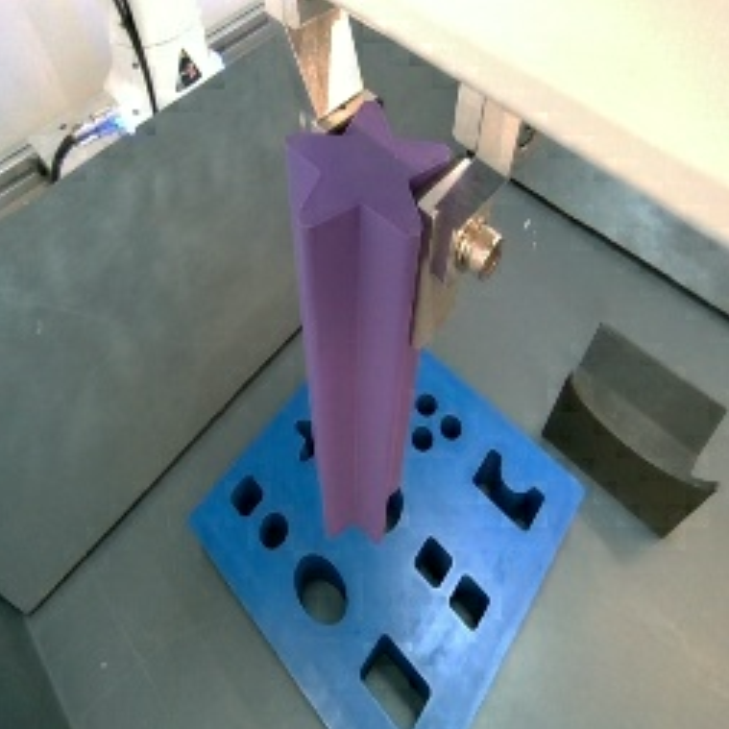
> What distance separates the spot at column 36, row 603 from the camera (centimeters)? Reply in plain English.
I'd say 36.9 cm.
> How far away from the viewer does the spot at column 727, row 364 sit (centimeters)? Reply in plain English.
I'd estimate 48.0 cm.
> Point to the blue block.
column 396, row 589
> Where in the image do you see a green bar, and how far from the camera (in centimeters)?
I'd need a view that shows the green bar, and this one doesn't.
